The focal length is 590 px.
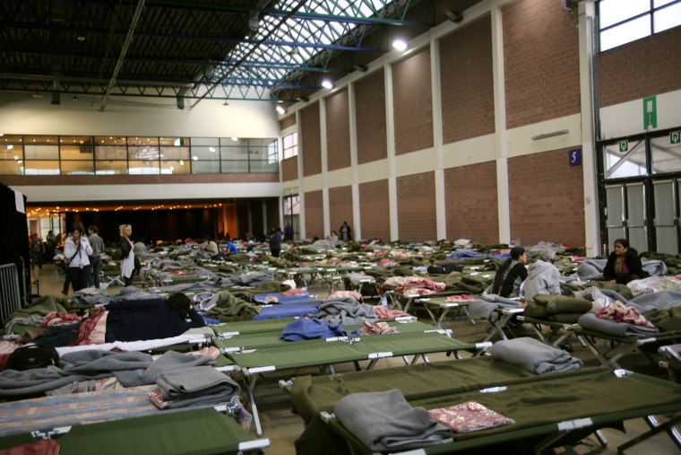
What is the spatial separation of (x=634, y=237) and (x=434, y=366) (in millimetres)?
10946

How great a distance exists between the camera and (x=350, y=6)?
19797mm

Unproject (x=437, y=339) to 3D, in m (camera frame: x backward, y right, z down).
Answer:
(-5.54, 0.91, 1.05)

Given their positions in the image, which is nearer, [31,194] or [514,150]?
[514,150]

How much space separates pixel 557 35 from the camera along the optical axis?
1483cm

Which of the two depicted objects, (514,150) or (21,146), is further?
(21,146)

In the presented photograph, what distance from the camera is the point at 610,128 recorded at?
13703 millimetres

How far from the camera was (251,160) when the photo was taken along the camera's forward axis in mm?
32469

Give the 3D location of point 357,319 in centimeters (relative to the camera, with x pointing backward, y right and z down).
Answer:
(-638, 18, 99)

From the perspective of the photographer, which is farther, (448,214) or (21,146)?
(21,146)

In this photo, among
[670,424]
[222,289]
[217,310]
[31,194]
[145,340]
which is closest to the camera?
[670,424]

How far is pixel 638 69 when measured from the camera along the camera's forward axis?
42.8 feet

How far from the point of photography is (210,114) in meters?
31.3

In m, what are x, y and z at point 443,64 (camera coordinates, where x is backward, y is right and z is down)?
(-19.11, 3.34, -5.27)

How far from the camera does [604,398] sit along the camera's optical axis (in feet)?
11.7

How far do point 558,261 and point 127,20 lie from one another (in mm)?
16142

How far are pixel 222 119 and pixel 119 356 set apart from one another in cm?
2824

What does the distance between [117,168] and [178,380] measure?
2813cm

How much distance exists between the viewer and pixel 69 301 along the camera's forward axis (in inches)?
341

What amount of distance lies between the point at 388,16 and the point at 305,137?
10348mm

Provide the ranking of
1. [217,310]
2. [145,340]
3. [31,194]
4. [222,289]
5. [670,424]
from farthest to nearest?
[31,194] → [222,289] → [217,310] → [145,340] → [670,424]

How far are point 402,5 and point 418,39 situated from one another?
123cm

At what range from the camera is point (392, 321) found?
21.2ft
